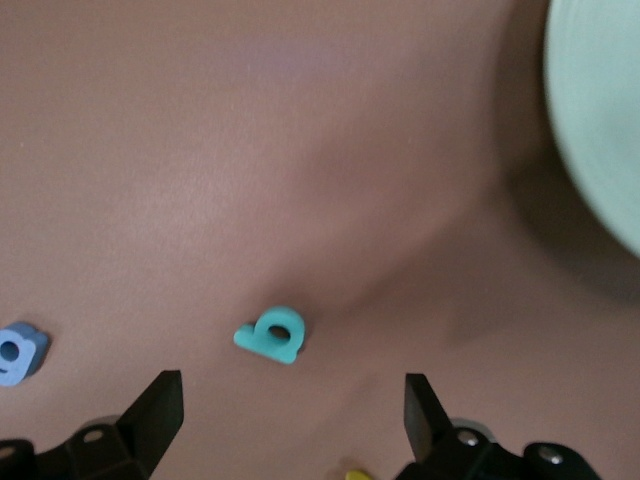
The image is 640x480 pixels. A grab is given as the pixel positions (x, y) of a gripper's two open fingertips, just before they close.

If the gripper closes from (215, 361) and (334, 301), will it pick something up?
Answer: Yes

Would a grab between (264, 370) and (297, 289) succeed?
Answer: Yes

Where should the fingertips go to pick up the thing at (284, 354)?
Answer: [[257, 367], [289, 285]]

